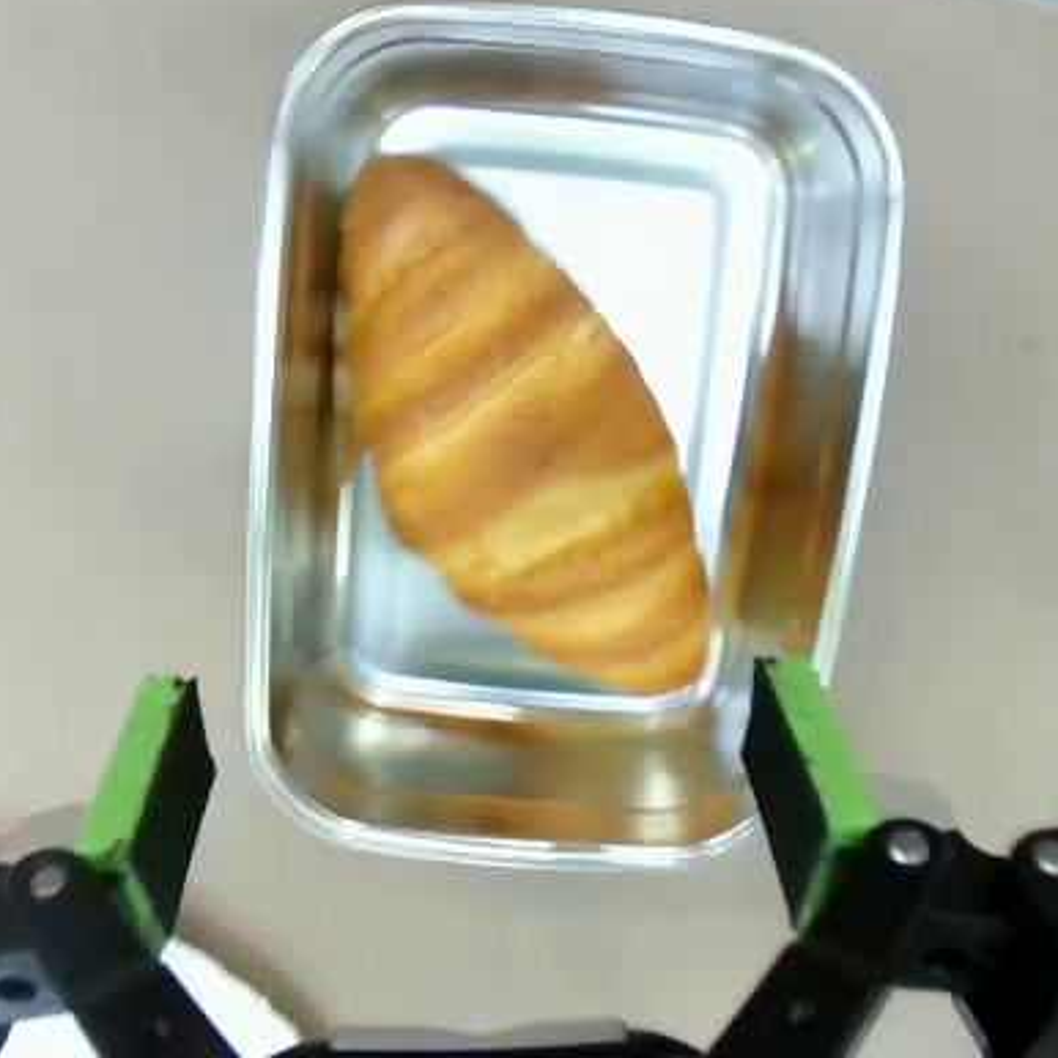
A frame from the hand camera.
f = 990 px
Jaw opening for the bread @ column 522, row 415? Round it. ~6 centimetres
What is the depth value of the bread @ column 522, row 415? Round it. ~21 centimetres
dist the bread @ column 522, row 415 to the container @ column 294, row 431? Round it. ~5 centimetres
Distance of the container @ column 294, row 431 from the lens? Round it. ~22 centimetres
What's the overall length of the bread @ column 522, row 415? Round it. ~14 centimetres
